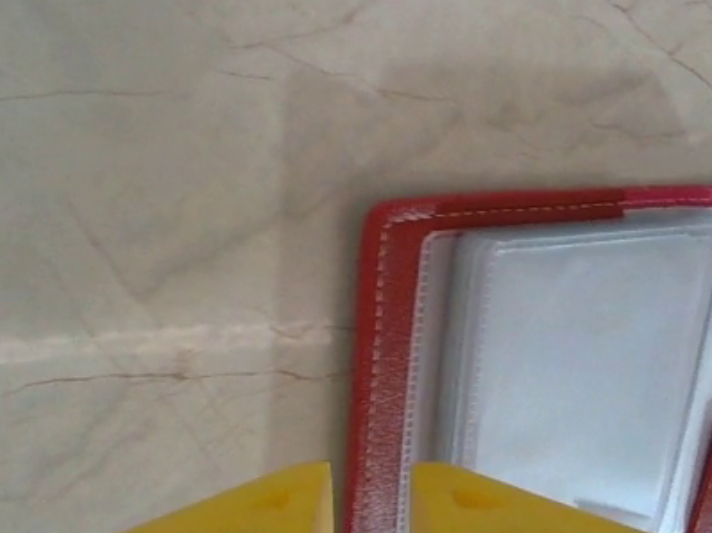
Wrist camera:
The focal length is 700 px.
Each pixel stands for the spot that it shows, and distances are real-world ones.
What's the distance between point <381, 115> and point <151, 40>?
roughly 4.1 centimetres
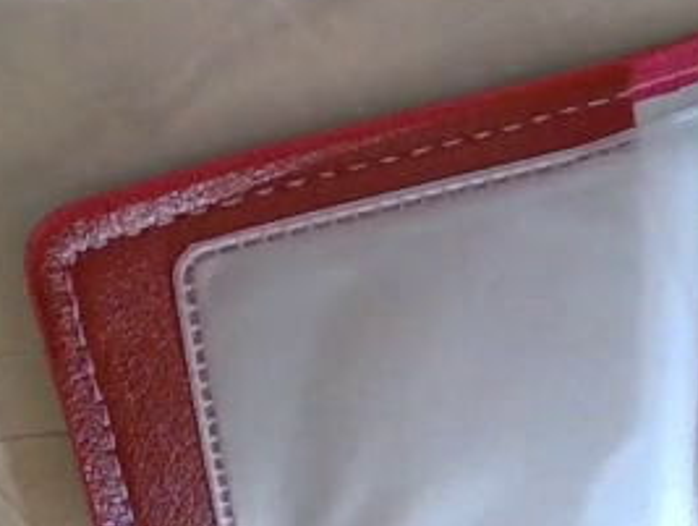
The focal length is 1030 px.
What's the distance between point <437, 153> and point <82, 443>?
roughly 4.3 centimetres
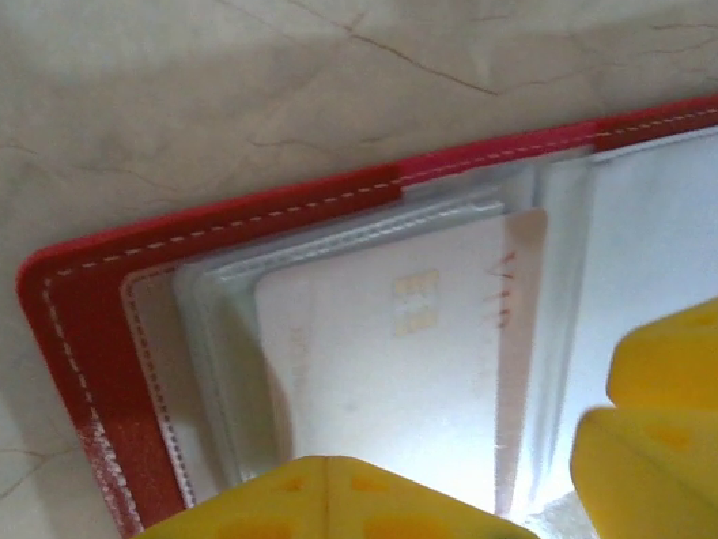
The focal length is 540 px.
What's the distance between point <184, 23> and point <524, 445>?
roughly 11.3 centimetres
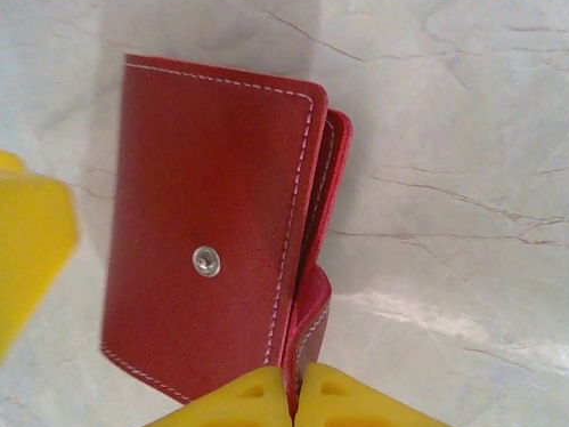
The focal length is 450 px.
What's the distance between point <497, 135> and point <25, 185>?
roughly 10.6 centimetres
